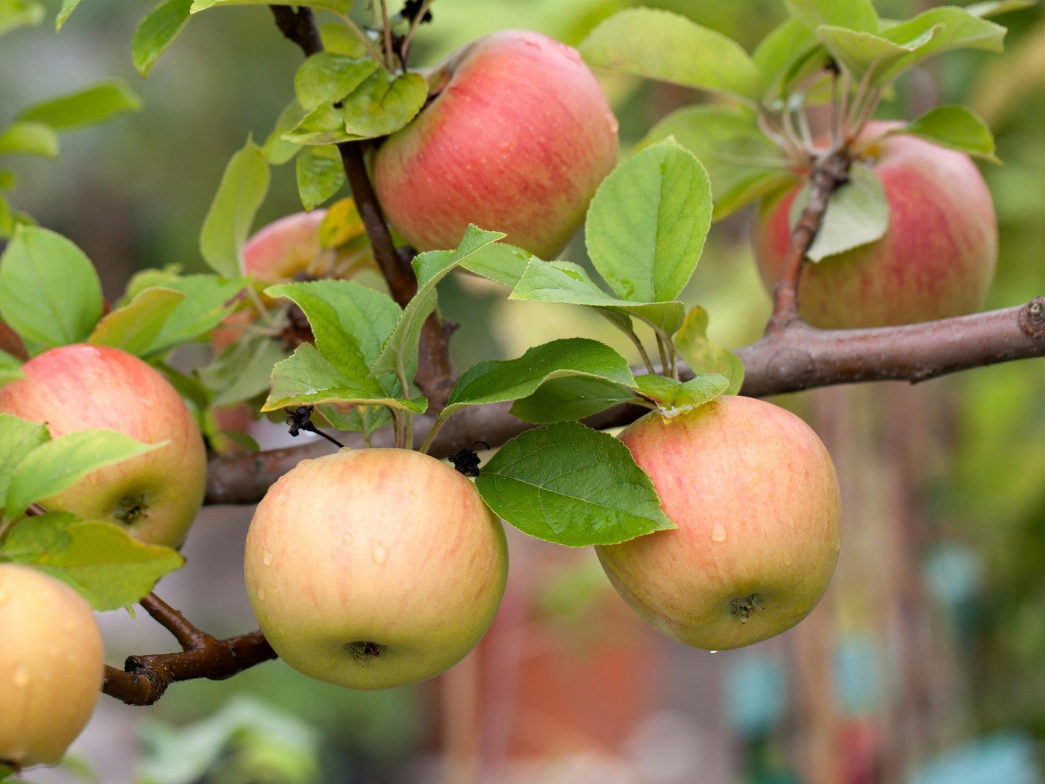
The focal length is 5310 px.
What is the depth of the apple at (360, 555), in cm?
140.5
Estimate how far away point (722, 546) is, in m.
1.416
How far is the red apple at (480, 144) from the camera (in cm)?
148.0
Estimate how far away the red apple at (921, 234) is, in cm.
156.5
